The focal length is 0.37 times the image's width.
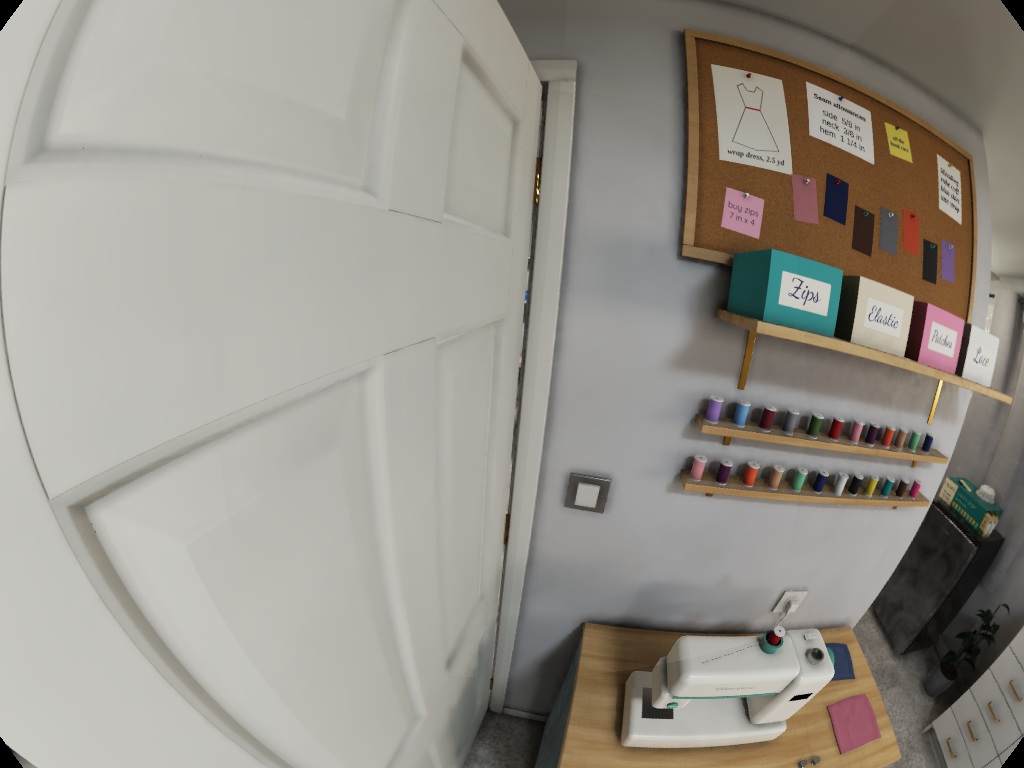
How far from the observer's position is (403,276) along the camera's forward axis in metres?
0.281

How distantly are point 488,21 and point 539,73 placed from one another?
0.956 ft

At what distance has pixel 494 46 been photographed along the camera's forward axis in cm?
32.7

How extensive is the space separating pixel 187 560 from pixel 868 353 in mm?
727

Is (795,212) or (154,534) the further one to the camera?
(795,212)

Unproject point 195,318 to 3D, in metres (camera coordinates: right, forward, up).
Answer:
(-0.137, 0.119, 0.028)

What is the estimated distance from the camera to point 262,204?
14.0 centimetres

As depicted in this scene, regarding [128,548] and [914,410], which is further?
[914,410]

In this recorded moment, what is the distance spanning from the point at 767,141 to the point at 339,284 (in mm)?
728

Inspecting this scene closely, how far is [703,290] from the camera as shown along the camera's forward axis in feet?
1.932

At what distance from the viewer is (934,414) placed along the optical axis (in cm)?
48.1

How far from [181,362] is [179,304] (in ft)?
0.081

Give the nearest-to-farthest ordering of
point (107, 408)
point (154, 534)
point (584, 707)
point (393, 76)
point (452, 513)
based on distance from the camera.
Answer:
point (107, 408), point (154, 534), point (393, 76), point (452, 513), point (584, 707)

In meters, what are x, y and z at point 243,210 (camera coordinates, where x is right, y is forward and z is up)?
(-0.125, 0.130, 0.081)

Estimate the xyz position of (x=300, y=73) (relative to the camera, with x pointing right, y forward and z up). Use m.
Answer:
(-0.115, 0.130, 0.169)

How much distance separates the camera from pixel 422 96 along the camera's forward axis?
23.8 cm

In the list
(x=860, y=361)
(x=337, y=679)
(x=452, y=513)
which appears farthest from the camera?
(x=860, y=361)

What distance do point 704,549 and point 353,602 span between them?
758 millimetres

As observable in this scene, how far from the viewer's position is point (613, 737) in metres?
0.513

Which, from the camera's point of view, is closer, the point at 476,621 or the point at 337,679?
the point at 337,679

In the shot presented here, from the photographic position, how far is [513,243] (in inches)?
21.53

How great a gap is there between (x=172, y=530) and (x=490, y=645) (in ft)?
3.516

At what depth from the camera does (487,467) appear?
2.125 feet
